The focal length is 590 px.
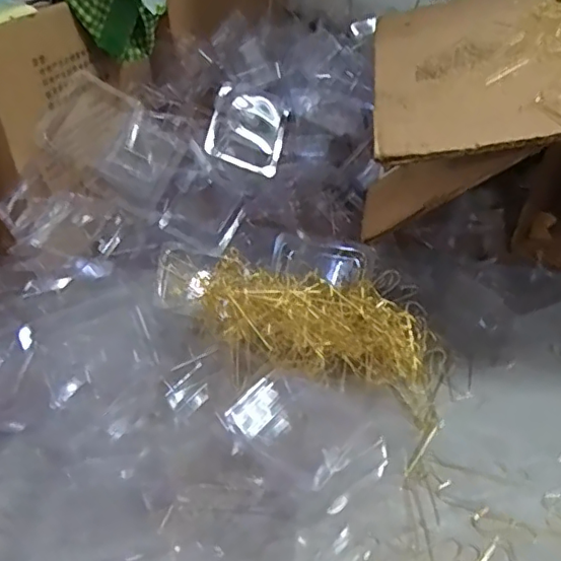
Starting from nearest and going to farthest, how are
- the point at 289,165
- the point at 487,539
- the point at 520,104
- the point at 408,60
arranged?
the point at 487,539 < the point at 520,104 < the point at 408,60 < the point at 289,165

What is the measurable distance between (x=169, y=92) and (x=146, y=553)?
21.01 inches

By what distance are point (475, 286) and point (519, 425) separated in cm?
16.7

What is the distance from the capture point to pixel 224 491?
16.61 inches

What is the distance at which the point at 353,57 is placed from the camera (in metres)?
0.69

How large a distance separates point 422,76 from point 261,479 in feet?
1.23

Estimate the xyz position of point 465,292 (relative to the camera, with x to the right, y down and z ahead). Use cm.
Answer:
(17.8, 1.1, 59.1)

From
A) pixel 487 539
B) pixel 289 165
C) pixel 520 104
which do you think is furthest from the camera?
pixel 289 165

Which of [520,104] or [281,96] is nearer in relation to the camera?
[520,104]

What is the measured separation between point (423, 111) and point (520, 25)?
0.539 ft

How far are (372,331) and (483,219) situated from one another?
0.24 meters

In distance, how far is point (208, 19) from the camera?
758 millimetres

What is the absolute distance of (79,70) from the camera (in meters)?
0.62

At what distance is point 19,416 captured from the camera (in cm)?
47.7

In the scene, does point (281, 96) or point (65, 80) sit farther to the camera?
point (281, 96)

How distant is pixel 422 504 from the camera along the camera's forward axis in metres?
0.41

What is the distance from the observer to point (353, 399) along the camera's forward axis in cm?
47.0

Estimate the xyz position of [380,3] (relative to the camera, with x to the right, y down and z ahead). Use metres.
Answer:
(0.155, -0.431, 0.920)

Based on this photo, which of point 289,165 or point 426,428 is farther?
point 289,165

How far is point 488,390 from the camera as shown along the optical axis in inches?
19.67

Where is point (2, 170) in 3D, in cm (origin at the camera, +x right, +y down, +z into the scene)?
(-27.8, -11.0, 57.1)

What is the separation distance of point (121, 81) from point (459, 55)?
0.38 meters

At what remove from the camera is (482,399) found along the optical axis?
491 mm
